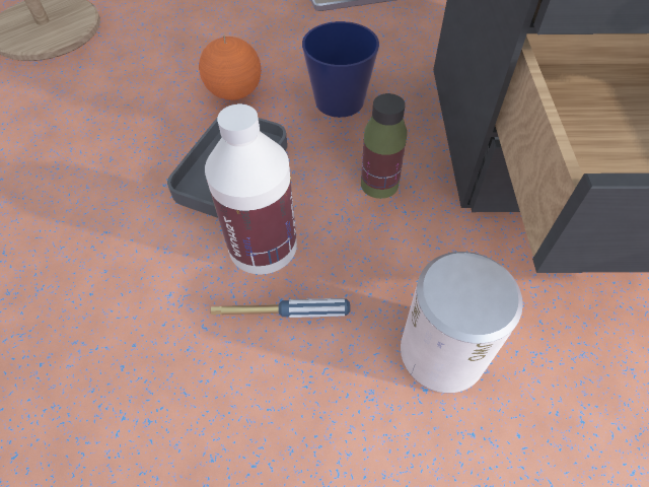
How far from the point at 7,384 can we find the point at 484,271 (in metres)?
0.41

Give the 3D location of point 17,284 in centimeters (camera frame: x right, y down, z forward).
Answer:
(-30.0, 4.0, 48.3)

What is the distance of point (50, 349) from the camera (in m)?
0.44

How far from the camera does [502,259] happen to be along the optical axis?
0.49m

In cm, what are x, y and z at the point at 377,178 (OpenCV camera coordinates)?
(5.6, -6.8, 51.5)

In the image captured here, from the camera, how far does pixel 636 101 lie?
1.516ft

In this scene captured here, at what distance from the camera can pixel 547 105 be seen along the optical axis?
0.35 metres

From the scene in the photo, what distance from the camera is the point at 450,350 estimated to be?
347 mm

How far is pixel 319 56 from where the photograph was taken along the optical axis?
611mm

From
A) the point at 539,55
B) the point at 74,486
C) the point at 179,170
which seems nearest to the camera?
the point at 74,486

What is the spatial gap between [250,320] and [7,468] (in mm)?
220

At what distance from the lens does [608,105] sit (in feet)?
1.51

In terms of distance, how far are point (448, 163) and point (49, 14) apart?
2.062 ft

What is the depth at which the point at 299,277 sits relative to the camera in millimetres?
484

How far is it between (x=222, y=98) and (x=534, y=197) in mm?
428

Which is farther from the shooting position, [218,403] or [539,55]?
[539,55]

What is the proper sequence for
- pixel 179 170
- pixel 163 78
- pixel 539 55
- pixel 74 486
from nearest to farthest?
1. pixel 74 486
2. pixel 539 55
3. pixel 179 170
4. pixel 163 78

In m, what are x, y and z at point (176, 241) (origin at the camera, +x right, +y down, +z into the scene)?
(-0.152, -0.002, 0.511)

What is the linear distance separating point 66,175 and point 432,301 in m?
0.45

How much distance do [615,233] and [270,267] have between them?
29.0 centimetres

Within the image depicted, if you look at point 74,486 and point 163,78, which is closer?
point 74,486

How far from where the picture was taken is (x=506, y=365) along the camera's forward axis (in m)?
0.43
